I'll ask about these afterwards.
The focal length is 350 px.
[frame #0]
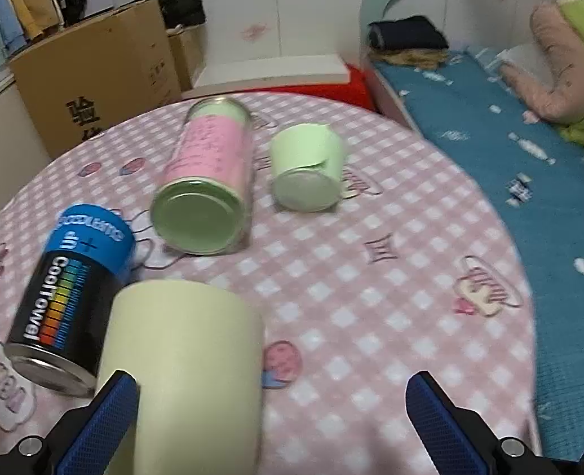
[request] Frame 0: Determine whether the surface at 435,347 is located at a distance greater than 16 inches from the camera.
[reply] no
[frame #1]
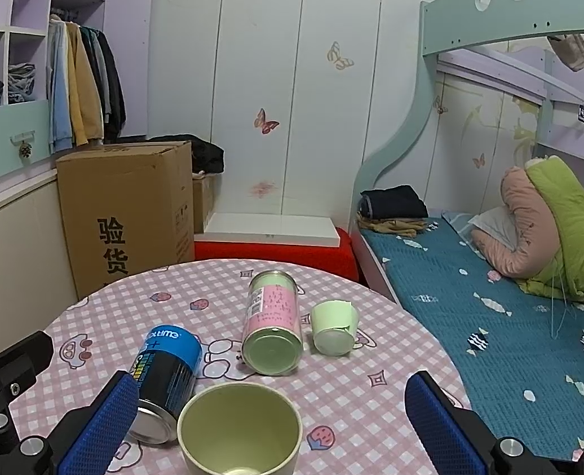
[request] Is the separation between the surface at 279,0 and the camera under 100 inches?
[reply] yes
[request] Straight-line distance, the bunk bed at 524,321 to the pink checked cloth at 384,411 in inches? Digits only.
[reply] 39.5
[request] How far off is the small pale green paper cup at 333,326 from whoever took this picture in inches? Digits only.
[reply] 15.3
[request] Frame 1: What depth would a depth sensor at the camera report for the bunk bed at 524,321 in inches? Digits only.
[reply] 39.6
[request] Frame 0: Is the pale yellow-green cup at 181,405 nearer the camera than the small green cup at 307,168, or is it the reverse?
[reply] pale yellow-green cup
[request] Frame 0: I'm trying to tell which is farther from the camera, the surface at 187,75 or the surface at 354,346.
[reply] surface at 187,75
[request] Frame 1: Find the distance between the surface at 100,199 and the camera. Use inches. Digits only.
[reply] 41.6
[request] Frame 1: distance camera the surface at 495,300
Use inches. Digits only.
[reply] 44.6
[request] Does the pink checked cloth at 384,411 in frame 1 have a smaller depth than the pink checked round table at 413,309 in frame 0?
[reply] no
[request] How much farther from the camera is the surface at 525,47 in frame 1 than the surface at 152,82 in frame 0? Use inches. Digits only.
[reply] 20.8
